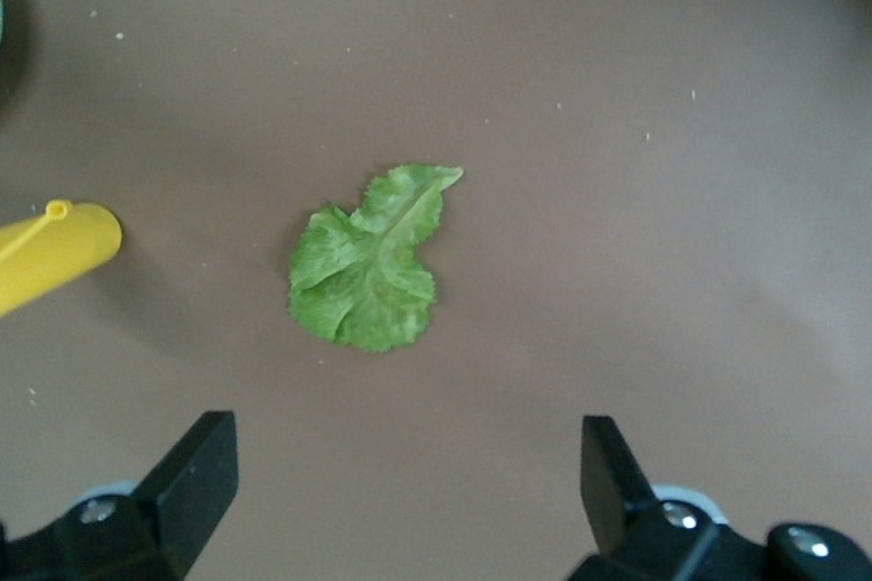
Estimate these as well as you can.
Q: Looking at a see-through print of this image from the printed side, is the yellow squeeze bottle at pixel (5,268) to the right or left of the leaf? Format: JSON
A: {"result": "left"}
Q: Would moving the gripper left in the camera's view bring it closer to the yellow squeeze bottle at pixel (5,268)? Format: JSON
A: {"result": "yes"}
